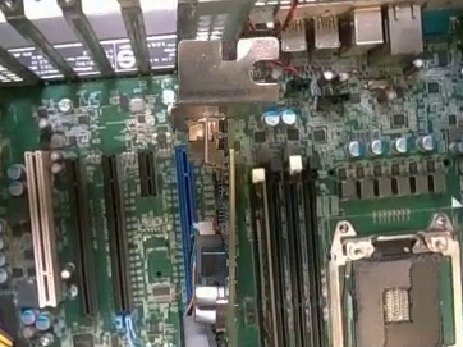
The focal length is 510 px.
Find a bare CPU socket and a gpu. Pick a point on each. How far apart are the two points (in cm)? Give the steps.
Bare CPU socket: at (398, 301), depth ≈ 28.7 cm
Gpu: at (210, 281), depth ≈ 14.6 cm
Difference across the image ≈ 12.5 cm
Depth difference = 28.7 − 14.6 = 14.1 cm
Straight-line distance = √(difference across the image² + depth difference²) = √(12.5² + 14.1²) = 18.8 cm
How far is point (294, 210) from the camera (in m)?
0.280
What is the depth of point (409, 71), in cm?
27.8
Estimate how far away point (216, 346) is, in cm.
14.0
